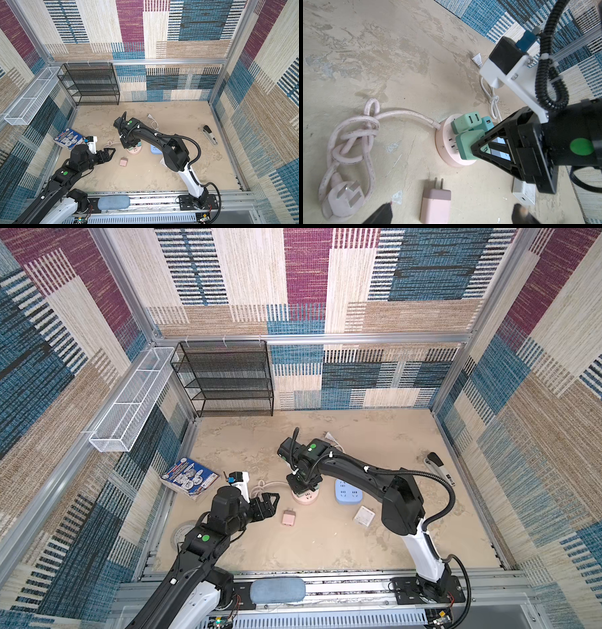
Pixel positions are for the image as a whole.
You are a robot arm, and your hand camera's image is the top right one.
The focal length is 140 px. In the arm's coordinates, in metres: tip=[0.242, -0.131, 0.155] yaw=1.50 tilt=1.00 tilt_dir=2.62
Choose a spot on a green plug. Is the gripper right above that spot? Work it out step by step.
Green plug: at (468, 144)
Where the gripper would land: (395, 187)
Gap right in the image: about 0.087 m
Gap up in the image: about 0.059 m
Image right, in the arm's axes = (cos(yaw), sin(yaw)) = (cos(1.50), sin(1.50)) = (0.071, 0.997)
Image up, in the arm's axes = (-sin(yaw), cos(yaw)) = (-0.997, 0.071)
Move = gap right * image right + gap up * image up = 0.087 * (0.071, 0.997) + 0.059 * (-0.997, 0.071) = (-0.053, 0.091) m
Goal = tip + move = (0.242, -0.131) + (-0.053, 0.091) = (0.189, -0.040) m
Length of the move = sqrt((-0.053)^2 + 0.091^2) = 0.105 m
Lined up (within 0.02 m)? 0.105 >= 0.02, so no
